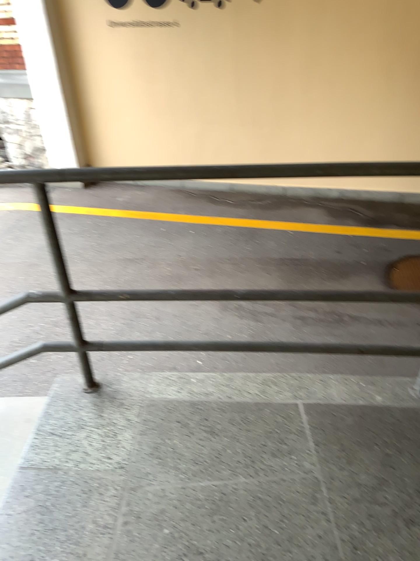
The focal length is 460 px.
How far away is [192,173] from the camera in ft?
4.50

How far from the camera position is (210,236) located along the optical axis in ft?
15.9

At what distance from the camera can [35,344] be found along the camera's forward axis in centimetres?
338

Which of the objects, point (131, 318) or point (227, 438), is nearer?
point (227, 438)

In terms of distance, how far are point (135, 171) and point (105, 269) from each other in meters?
2.89

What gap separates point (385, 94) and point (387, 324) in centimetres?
240

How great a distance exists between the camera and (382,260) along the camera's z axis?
4332 mm

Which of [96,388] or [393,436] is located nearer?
[393,436]

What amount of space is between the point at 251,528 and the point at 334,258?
3.26 metres

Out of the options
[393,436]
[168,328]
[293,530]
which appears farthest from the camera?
[168,328]

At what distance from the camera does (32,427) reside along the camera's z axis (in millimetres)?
1827

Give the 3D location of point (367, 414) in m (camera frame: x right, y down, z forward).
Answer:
(0.60, 0.53, 1.75)

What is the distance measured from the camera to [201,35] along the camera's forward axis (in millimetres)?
4766

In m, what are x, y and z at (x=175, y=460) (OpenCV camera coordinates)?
(-0.12, 0.65, 1.63)

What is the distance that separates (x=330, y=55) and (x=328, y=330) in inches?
108

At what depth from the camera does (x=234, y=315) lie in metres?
3.70

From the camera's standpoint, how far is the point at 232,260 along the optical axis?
4.36 metres

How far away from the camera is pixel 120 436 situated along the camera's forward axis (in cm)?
172

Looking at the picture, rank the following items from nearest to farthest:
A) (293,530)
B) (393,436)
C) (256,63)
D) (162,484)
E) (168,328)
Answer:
(293,530)
(162,484)
(393,436)
(168,328)
(256,63)

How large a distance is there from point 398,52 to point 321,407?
150 inches

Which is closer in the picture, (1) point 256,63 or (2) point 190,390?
(2) point 190,390

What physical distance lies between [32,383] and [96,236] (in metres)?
2.30

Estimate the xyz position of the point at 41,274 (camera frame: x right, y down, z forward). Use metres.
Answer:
(-1.54, 0.00, 4.24)
